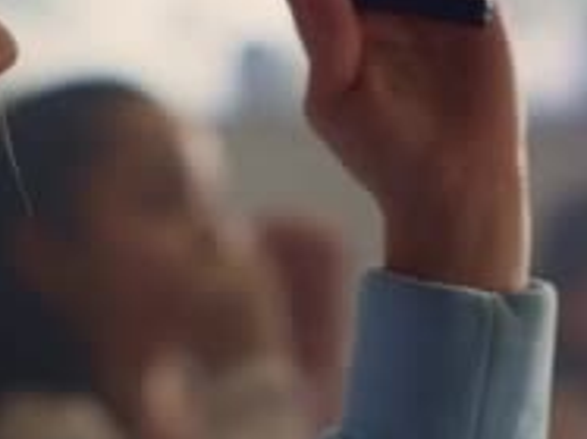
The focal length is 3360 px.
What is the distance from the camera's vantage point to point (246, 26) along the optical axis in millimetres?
6201

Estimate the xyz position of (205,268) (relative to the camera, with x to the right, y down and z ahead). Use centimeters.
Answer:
(-10, 5, 364)

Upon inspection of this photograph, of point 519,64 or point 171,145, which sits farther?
point 171,145

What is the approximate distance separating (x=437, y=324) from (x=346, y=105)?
0.09 meters

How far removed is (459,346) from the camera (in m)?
1.15

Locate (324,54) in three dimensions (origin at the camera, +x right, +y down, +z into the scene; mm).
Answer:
(11, -57, 1168)

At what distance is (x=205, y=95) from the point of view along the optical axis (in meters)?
6.18

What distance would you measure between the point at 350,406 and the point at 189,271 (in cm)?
247

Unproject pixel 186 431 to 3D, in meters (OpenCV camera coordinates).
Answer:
(-0.12, 0.23, 3.69)

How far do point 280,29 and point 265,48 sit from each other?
0.07 metres

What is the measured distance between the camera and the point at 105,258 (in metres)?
3.60

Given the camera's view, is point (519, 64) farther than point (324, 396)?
No

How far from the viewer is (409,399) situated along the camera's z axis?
3.77ft

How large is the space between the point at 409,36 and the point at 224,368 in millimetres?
2568

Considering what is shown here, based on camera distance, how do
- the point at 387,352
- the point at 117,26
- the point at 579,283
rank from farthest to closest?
1. the point at 117,26
2. the point at 579,283
3. the point at 387,352

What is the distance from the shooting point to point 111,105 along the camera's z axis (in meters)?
3.56

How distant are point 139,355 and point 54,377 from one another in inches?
3.7

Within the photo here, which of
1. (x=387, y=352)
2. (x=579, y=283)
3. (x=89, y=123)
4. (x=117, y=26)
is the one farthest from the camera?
(x=117, y=26)

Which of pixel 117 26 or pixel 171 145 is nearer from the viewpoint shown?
pixel 171 145

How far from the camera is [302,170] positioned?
6.01 metres

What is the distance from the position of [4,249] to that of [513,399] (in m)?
2.47

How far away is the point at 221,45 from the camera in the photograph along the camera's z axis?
20.4 ft

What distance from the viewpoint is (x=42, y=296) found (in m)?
3.64
